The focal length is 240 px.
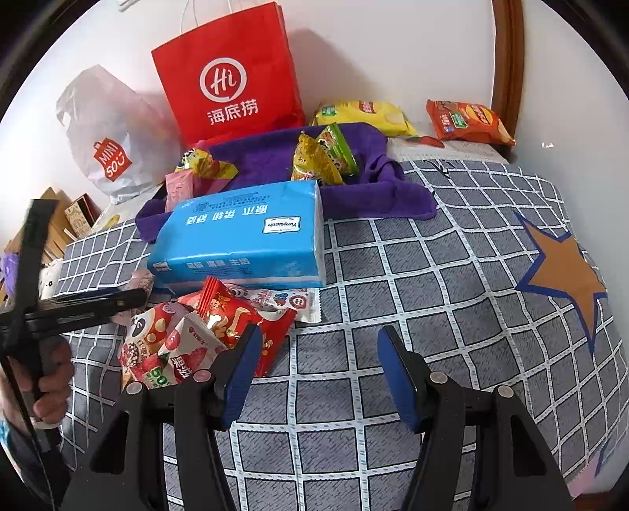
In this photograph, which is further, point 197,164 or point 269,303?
point 197,164

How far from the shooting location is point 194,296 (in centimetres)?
17.9

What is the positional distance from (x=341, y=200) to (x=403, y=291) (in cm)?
10.8

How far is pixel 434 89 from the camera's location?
0.379 meters

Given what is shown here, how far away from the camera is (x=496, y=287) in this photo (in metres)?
0.175

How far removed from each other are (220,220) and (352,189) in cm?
12.6

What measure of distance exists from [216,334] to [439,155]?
1.291ft

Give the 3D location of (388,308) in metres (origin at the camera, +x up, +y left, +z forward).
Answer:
(-0.032, -0.055, 0.184)

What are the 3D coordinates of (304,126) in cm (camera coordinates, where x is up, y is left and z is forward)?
(24.9, 2.5, 37.8)

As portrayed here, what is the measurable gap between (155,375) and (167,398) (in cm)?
7.4

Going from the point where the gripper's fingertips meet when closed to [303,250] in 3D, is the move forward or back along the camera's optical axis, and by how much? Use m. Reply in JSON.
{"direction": "forward", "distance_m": 0.033}

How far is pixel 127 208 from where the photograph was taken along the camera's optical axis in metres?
0.372

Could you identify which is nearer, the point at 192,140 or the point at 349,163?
the point at 349,163

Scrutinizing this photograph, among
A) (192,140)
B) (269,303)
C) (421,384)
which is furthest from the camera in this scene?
(192,140)

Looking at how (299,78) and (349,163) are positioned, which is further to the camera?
(299,78)

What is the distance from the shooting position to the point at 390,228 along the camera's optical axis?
23.8 cm

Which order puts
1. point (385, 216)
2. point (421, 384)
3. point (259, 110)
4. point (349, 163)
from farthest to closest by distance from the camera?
point (259, 110) → point (349, 163) → point (385, 216) → point (421, 384)

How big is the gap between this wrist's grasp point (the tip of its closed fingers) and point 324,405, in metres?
0.056

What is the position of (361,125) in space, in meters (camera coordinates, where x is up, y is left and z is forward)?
(0.233, -0.070, 0.344)

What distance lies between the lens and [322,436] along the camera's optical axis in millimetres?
128

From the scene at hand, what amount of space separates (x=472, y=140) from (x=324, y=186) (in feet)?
1.236

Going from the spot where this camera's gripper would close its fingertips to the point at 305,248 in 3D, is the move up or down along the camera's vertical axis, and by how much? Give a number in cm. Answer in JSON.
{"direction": "up", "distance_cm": 4.9}

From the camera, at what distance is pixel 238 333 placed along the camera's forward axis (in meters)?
0.149

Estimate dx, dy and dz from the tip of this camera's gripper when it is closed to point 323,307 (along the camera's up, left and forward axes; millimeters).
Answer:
(5, -3, 63)

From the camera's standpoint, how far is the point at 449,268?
0.643ft

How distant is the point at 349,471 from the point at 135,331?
175 millimetres

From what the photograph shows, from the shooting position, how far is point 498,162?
12.58 inches
